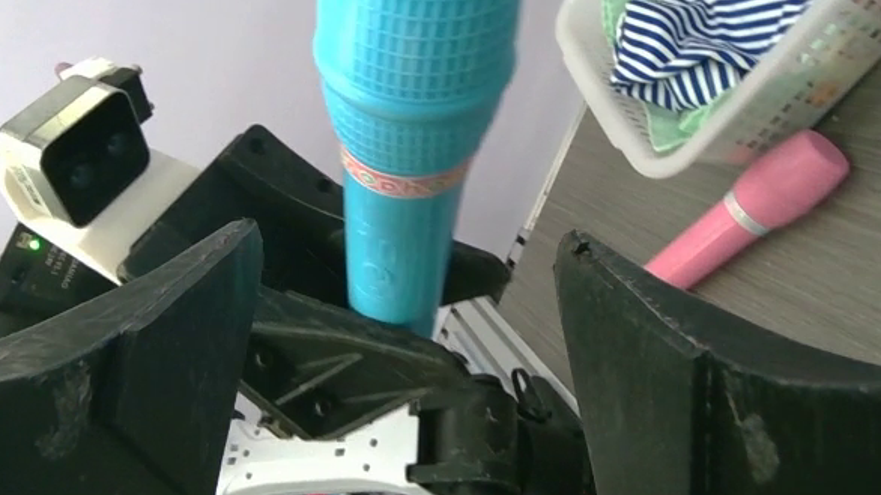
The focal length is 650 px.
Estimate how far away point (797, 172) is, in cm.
40.0
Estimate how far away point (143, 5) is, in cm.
63.9
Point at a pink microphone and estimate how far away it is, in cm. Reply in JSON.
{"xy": [784, 185], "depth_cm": 40.6}
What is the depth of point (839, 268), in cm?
39.6
